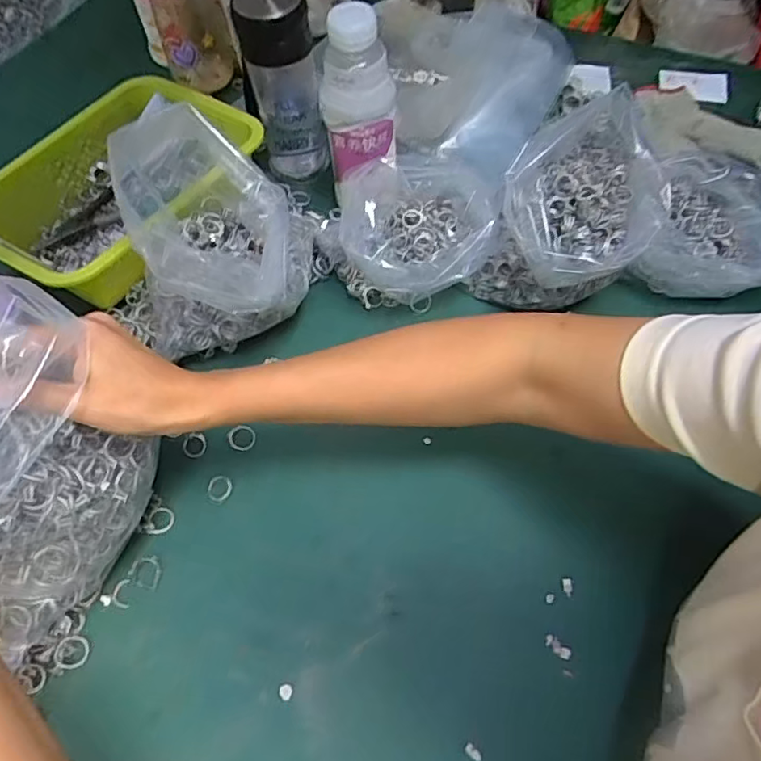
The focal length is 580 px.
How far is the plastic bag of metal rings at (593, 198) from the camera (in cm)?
48.9
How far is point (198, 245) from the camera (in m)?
0.402
